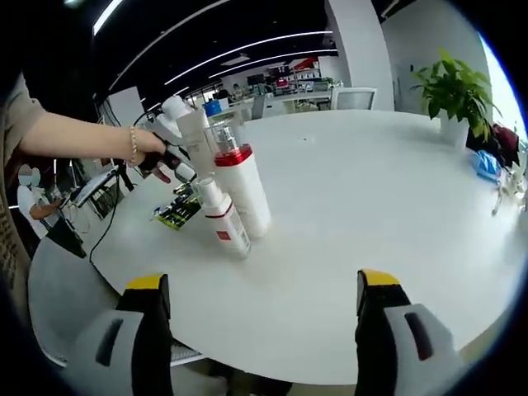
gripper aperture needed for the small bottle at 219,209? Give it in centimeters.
That'd be about 3.1 cm.
